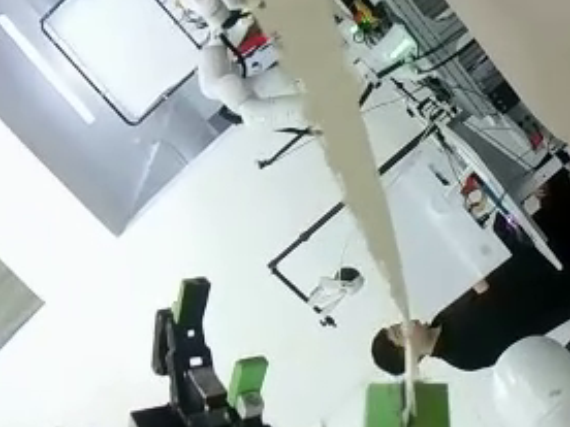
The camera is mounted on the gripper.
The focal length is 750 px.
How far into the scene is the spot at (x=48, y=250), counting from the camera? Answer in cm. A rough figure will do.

Its depth is about 409cm.

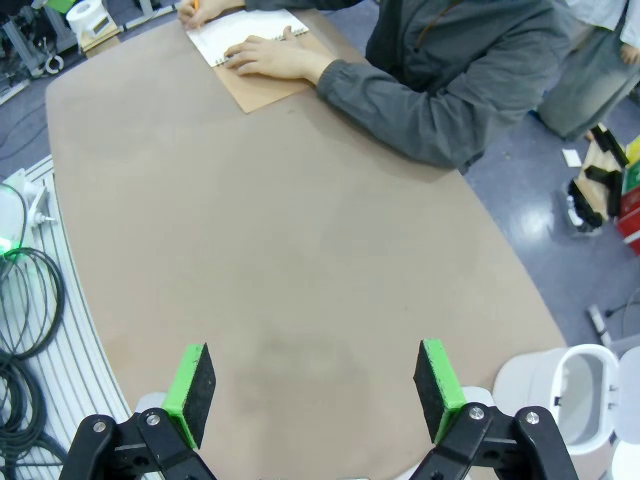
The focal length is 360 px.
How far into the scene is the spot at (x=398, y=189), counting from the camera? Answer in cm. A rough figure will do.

Its depth is about 53cm.

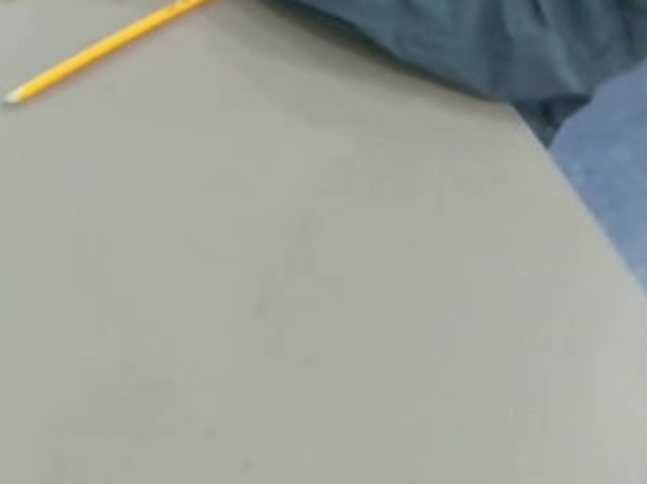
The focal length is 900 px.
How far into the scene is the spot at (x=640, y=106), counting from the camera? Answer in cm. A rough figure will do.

Its depth is about 185cm.

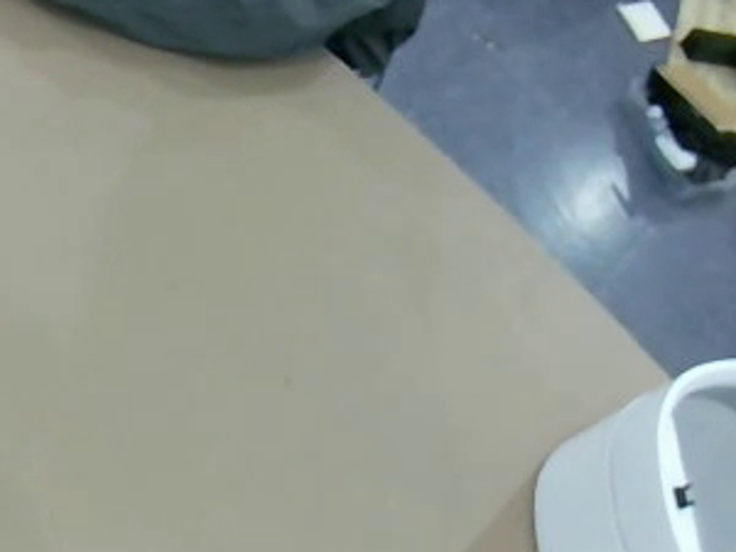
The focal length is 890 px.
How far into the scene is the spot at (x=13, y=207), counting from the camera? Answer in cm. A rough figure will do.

Its depth is about 51cm.

